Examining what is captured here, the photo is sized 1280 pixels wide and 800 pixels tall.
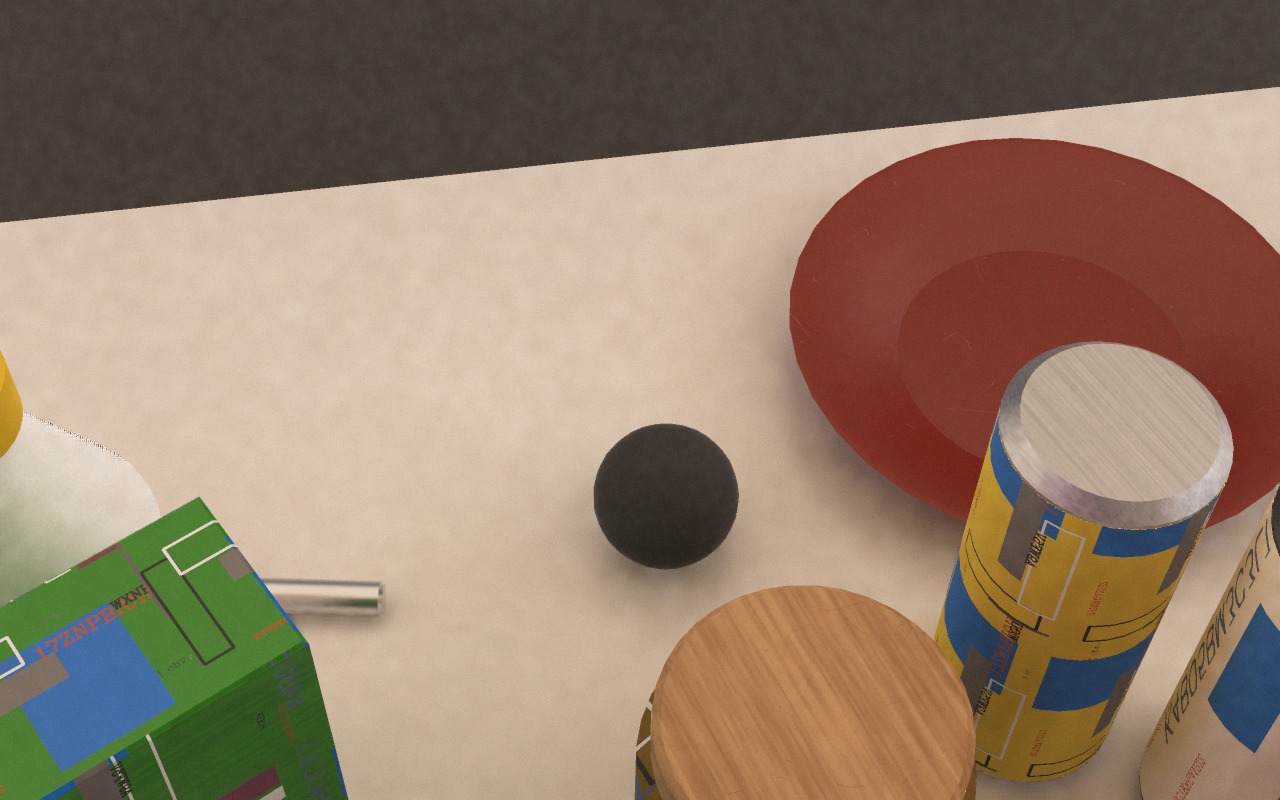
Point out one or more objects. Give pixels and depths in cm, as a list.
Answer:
- can (1077,547): 40.7 cm
- ball (666,496): 51.1 cm

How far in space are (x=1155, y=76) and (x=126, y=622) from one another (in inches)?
38.45

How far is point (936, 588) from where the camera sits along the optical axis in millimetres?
540

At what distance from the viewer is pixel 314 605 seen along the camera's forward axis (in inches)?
20.62

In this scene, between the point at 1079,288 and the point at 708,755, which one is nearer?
the point at 708,755

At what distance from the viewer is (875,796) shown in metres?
0.396

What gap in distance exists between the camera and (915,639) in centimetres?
42.0

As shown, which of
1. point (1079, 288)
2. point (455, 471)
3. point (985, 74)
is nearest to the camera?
point (455, 471)

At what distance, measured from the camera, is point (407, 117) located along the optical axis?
3.568 feet

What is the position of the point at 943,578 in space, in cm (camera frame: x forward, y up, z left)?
(54.2, -5.3, -9.1)

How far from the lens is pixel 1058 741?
0.478 meters

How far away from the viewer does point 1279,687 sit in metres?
0.412

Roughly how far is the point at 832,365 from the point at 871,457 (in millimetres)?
41

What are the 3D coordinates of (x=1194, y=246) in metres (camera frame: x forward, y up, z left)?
(0.607, 0.052, -0.186)

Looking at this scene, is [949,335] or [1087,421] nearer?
[1087,421]

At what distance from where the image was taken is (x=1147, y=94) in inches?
46.38

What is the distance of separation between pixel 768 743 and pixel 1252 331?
0.880ft

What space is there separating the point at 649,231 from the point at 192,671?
0.339 metres
